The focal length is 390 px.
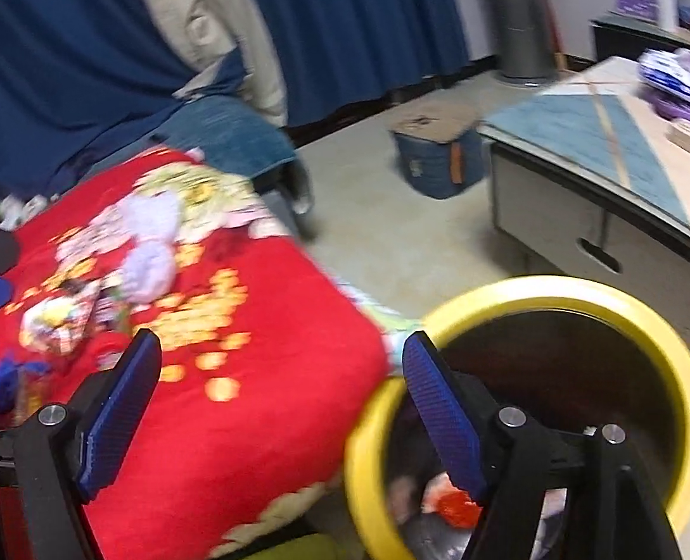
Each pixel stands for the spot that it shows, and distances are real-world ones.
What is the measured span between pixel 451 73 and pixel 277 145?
5.113 feet

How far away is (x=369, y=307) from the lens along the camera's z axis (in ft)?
0.942

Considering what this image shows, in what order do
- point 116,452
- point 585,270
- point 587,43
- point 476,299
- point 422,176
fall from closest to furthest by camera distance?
point 116,452 < point 476,299 < point 585,270 < point 422,176 < point 587,43

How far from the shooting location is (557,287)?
29.9 centimetres

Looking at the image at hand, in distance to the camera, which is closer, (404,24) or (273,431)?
(273,431)

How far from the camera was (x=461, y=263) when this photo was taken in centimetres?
107.7

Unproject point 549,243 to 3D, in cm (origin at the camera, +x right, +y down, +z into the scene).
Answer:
(43.1, -6.4, 73.3)

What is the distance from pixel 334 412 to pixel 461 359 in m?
0.148

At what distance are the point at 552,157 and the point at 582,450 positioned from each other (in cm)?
64.6

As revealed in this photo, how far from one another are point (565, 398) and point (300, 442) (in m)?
0.292

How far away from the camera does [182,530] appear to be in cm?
18.8

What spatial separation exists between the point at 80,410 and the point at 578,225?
0.747 m

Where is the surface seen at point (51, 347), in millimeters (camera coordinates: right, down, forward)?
(-259, 70, 274)

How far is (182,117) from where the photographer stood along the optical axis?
123.0 cm

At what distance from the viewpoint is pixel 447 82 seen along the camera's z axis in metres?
2.040

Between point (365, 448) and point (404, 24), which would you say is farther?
point (404, 24)

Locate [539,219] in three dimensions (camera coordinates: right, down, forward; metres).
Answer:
(0.403, -0.110, 0.720)

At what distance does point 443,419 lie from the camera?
3.61 inches

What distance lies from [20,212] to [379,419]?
58.94 inches

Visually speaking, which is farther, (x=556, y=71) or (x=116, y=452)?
(x=556, y=71)

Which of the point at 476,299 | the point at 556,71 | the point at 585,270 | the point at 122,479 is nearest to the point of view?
the point at 122,479

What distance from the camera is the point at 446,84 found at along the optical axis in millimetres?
2048

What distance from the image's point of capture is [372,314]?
0.280 metres
